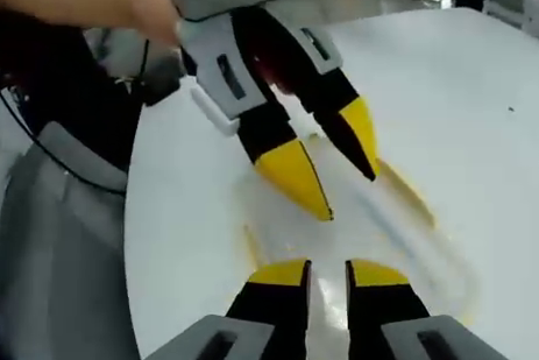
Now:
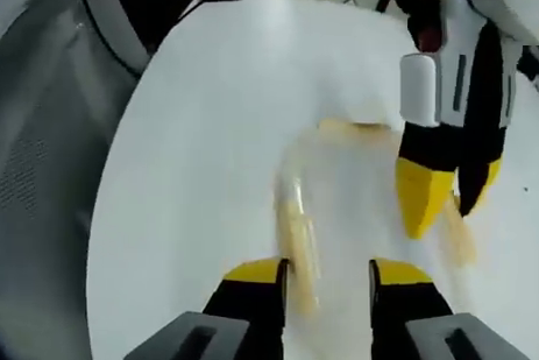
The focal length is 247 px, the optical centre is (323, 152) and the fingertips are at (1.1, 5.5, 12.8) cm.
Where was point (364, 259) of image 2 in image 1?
[341, 259]
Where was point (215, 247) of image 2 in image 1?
[211, 289]
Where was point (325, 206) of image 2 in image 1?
[283, 226]
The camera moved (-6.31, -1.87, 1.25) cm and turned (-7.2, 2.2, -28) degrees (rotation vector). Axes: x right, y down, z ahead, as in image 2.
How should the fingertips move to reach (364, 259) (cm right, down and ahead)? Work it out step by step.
Same point in image 1: (341, 259)
Lens distortion: small
With the camera's turn undone = (341, 259) rotated by (7.2, -2.2, 28) degrees = (288, 219)
Shift in x = 288 - 364 = -76 px
Pixels from centre = 288 - 323 = -35 px
Depth = (focal length * move right - pixels from centre * move ahead) / shift = (247 * (-6.31) - (-35) * 1.25) / (-76) = (-1558.57 - (-43.75)) / (-76) = -1514.82 / (-76) = 19.9 cm
Right of the camera ~ 3.6 cm
Down from the camera ~ 9.4 cm
Offset = (right, down, depth) - fingertips = (3.6, 9.4, 19.9) - (1.1, 5.5, 12.8) = (2.5, 3.9, 7.1) cm
Between the fingers? no
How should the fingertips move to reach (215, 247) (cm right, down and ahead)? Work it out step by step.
Same point in image 1: (211, 289)
Lens distortion: too large to triangulate
Estimated depth ~ 17.2 cm
Right of the camera ~ -8.5 cm
Down from the camera ~ 7.5 cm
Offset = (right, down, depth) - fingertips = (-8.5, 7.5, 17.2) - (1.1, 5.5, 12.8) = (-9.6, 2.0, 4.4) cm
Between the fingers? no
